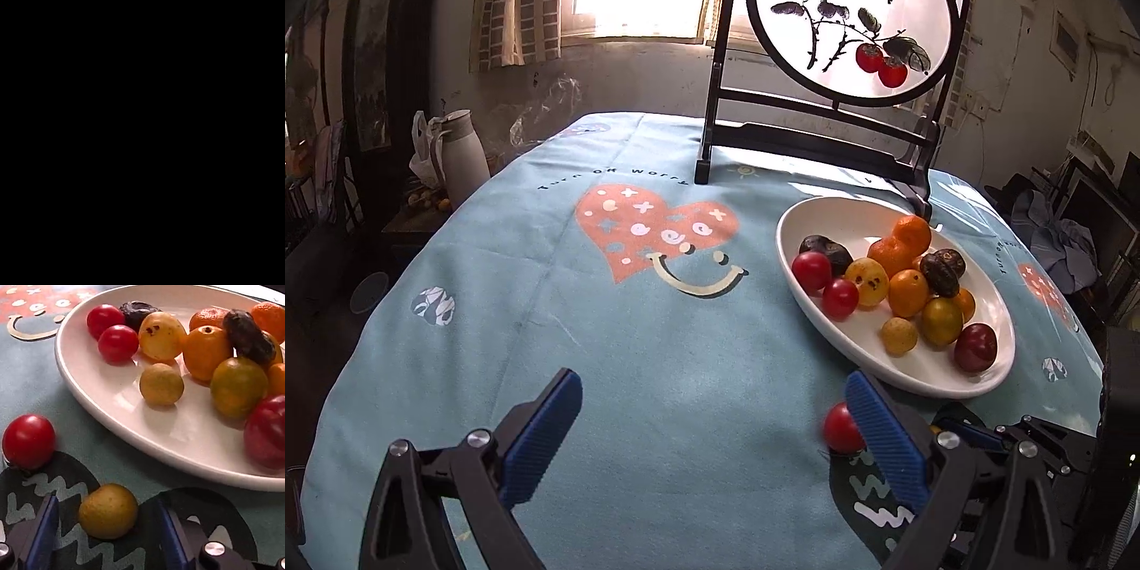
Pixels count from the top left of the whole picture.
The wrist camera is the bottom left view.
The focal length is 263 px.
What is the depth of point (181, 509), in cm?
12.5
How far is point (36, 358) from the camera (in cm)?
21.5
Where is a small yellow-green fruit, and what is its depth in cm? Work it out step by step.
Position in the image: (108, 511)
Edges: (94, 490), (124, 535)
Span in the image = √((124 - 94)² + (535 - 490)²) = 54 px
Actual span ≈ 2.4 cm
Depth = focal length × actual span / span in the image = 263 × 2.4 / 54 = 11.7 cm
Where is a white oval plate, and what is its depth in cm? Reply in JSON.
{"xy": [196, 445], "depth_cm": 14.5}
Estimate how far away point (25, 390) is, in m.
0.188
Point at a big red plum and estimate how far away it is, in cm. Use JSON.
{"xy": [277, 429], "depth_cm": 10.9}
